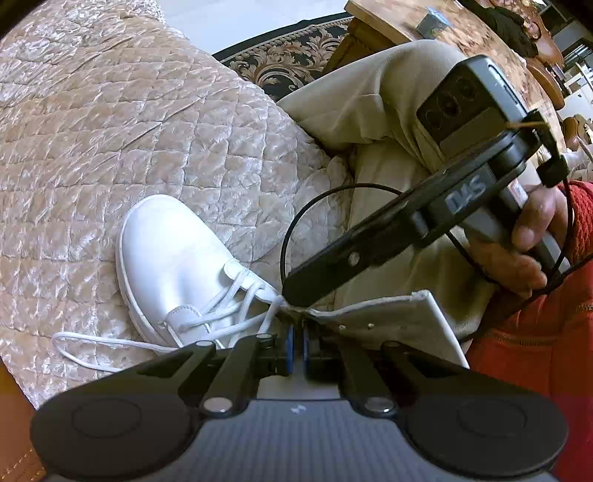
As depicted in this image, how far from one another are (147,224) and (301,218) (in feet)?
0.557

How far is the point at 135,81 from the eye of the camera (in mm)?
280

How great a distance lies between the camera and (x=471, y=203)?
101 millimetres

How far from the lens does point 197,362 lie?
0.079 m

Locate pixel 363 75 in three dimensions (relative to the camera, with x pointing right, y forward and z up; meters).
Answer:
(0.080, 0.280, 0.226)

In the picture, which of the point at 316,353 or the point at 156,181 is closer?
the point at 316,353

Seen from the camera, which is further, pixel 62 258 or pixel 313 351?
pixel 62 258

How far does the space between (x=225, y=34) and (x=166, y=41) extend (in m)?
0.823

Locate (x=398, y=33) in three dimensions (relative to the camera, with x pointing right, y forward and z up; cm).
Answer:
(19.4, 37.8, 44.1)

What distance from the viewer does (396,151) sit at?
28.6 cm

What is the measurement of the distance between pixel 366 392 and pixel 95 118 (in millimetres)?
410

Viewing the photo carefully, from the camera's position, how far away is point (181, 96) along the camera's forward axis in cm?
29.7

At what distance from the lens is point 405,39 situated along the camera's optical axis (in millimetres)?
380

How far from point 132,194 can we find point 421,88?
336mm

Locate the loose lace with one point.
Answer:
[109,340]

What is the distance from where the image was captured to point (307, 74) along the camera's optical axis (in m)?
0.886

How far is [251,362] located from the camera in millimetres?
84

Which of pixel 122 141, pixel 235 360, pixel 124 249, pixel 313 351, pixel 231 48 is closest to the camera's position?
pixel 235 360
